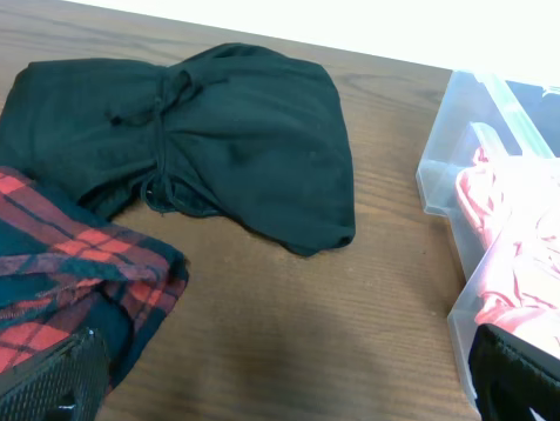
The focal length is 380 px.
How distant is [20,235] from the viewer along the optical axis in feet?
0.691

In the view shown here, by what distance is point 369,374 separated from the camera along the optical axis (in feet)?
0.757

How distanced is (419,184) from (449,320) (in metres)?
0.145

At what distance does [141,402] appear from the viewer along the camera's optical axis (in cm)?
20.2

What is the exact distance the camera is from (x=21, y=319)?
187 millimetres

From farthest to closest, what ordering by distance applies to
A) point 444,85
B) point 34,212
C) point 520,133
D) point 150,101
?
point 444,85
point 150,101
point 34,212
point 520,133

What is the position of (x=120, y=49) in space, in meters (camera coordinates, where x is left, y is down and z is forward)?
(0.201, -0.202, 0.477)

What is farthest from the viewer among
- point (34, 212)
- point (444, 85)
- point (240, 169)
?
point (444, 85)

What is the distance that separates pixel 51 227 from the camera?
22.1cm

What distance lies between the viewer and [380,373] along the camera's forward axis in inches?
9.15

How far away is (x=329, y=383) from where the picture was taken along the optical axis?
223mm

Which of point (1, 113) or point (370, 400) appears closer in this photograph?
point (370, 400)

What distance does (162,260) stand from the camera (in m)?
0.224

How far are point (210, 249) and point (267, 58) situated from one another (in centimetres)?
21.2

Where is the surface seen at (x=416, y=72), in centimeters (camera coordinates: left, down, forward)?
(-20.0, -20.2, 55.6)

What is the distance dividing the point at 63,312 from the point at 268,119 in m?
0.186

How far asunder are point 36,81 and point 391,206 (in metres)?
0.337

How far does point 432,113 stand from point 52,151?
0.416 meters

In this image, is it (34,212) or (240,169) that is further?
(240,169)

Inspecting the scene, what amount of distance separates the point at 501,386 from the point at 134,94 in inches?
12.56

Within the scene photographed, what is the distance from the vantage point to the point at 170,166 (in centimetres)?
27.7

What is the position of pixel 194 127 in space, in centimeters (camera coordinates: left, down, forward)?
(6.4, -6.2, 28.5)

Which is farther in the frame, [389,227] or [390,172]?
[390,172]
